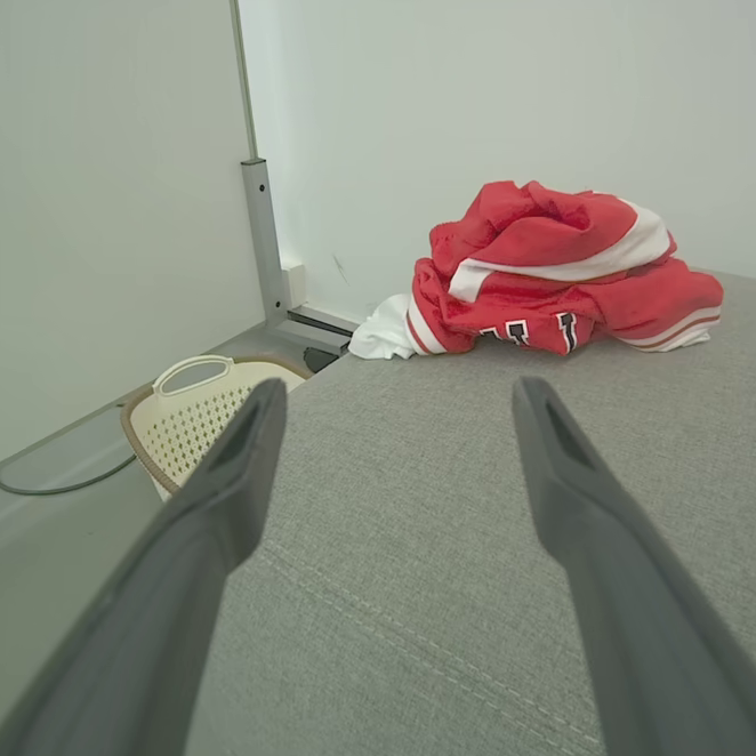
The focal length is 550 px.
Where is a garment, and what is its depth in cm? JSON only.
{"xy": [552, 272], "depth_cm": 35.8}
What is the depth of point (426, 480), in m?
0.311
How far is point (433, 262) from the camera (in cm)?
45.3
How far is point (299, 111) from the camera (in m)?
0.989
